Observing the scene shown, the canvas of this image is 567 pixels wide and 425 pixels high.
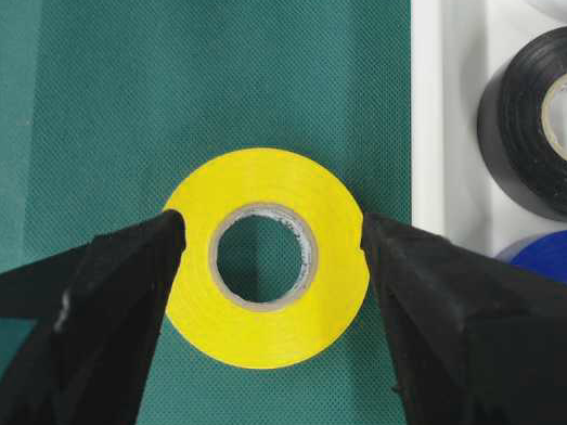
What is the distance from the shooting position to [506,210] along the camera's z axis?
267 millimetres

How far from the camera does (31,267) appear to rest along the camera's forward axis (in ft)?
0.359

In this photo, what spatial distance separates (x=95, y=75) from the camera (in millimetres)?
262

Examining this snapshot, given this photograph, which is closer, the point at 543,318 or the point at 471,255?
the point at 543,318

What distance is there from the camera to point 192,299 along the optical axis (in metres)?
0.236

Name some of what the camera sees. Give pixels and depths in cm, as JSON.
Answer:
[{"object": "yellow tape", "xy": [267, 256], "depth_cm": 25.9}]

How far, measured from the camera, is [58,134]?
0.845 feet

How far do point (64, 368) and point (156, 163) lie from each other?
170 mm

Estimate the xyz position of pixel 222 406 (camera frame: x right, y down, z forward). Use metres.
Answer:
(-0.022, 0.069, 0.250)

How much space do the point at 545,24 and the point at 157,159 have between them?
0.161 meters

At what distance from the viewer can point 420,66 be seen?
0.228 meters

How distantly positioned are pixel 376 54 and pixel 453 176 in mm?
55

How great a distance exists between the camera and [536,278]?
0.105m

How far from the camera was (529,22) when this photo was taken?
0.278 m

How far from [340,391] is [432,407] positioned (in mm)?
140

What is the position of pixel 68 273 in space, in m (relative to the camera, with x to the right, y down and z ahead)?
(-0.032, 0.009, 0.107)

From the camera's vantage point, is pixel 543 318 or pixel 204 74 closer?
pixel 543 318
